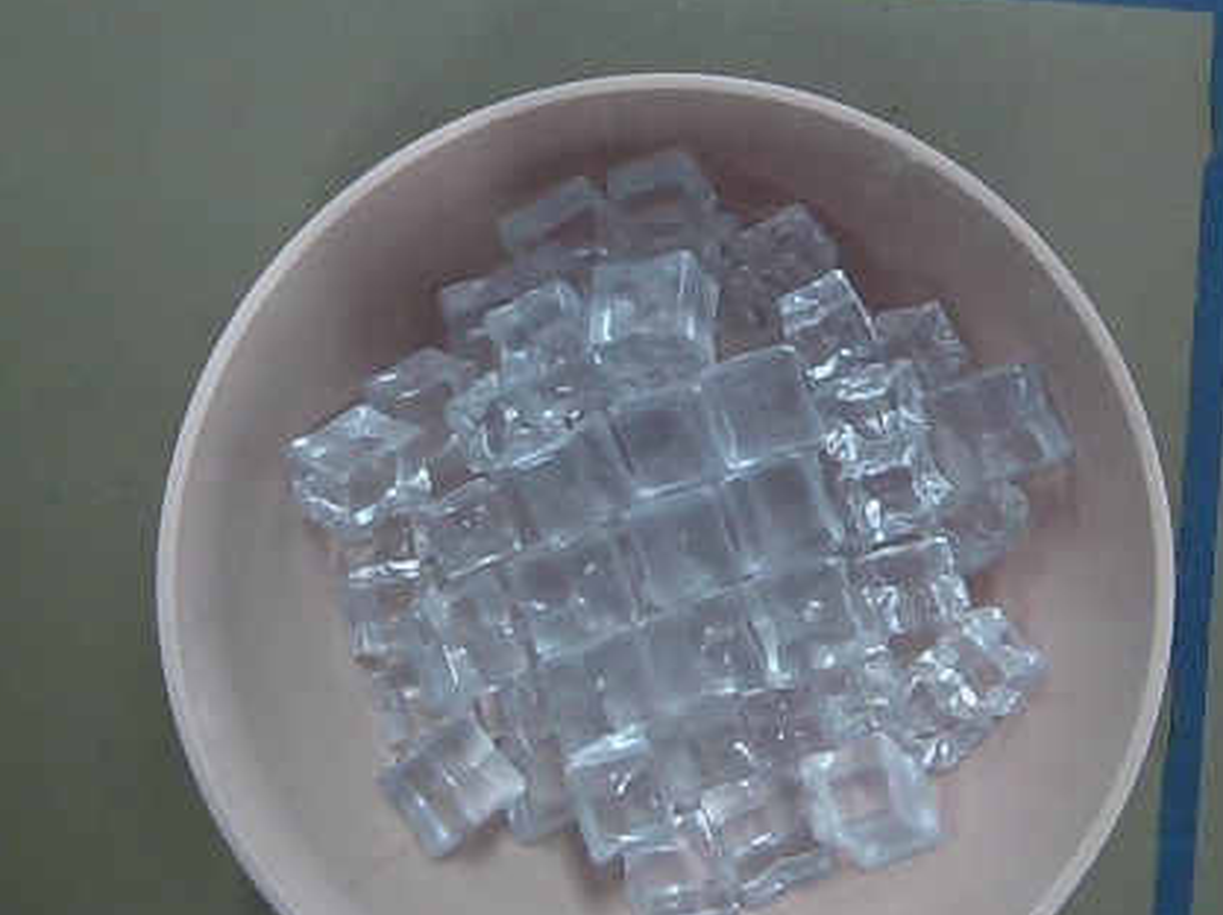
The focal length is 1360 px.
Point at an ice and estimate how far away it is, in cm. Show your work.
Position in the image: (453, 781)
Opposite edges: (404, 820), (495, 745)
Size in the image = √((495 - 404)² + (820 - 745)²) = 118 px
Physical size ≈ 2.7 cm
Distance from the camera = focal length × physical size / size in the image = 1360 × 2.7 / 118 = 31.1 cm
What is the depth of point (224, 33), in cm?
37.2
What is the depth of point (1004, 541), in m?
0.32
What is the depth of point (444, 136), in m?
0.27
